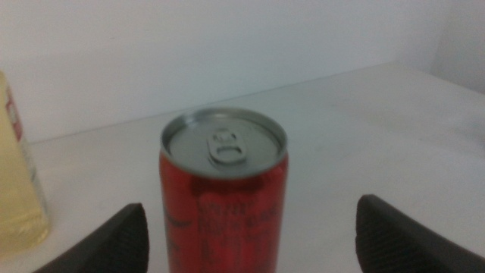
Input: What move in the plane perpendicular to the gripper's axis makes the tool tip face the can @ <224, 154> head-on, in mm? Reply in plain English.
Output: The horizontal and vertical correction to target the can @ <224, 154> is 13 millimeters to the left and 1 millimeter up.
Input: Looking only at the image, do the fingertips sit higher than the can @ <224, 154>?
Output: No.
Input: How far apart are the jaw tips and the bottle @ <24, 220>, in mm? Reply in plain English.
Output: Distance from the fingertips to the bottle @ <24, 220>: 237 millimeters.
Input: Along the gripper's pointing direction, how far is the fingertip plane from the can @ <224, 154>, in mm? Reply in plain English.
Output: The forward offset of the can @ <224, 154> from the gripper's fingertips along the gripper's pointing direction is 60 millimeters.
